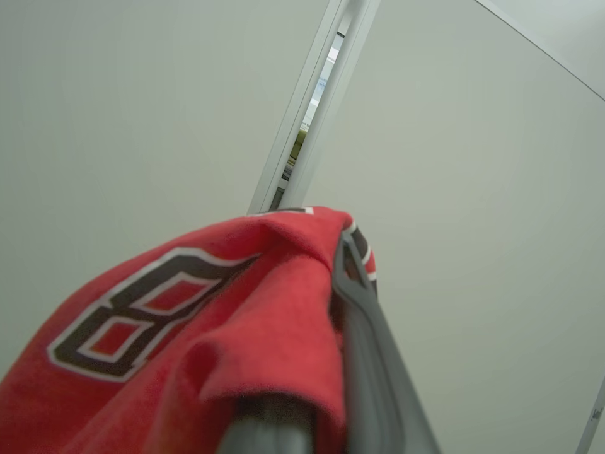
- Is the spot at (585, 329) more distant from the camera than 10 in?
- yes
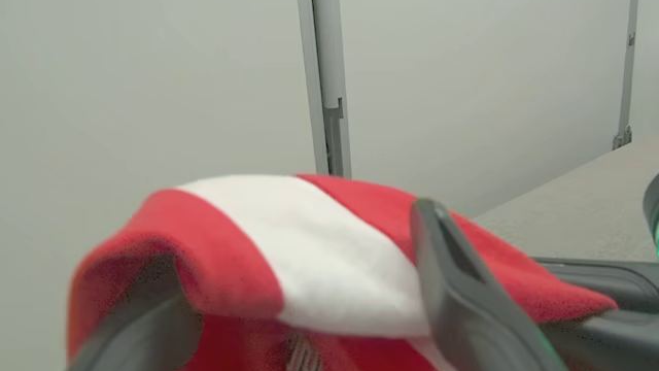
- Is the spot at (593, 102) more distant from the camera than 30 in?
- yes
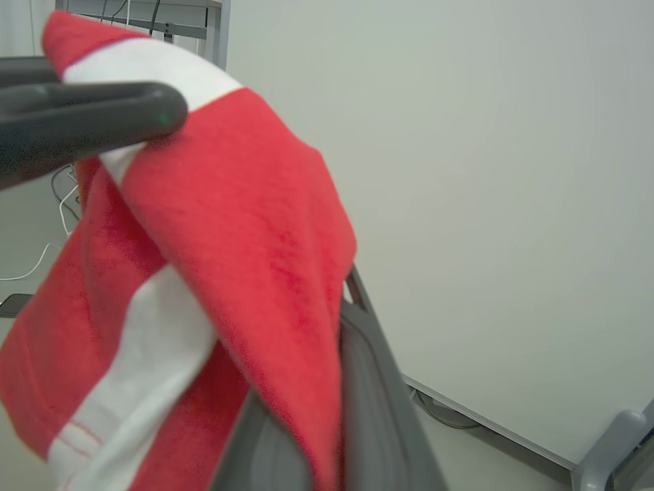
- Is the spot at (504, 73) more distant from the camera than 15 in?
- yes
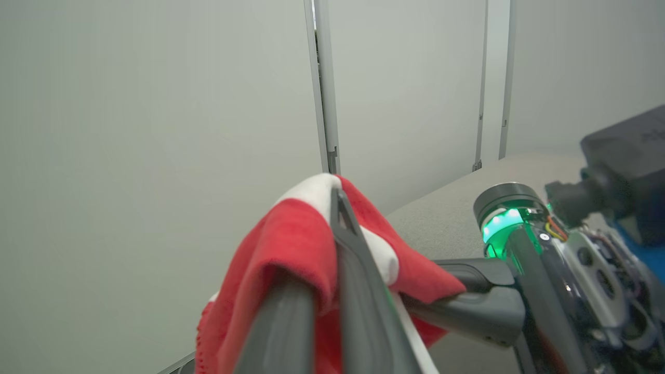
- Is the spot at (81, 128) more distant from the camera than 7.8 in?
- yes
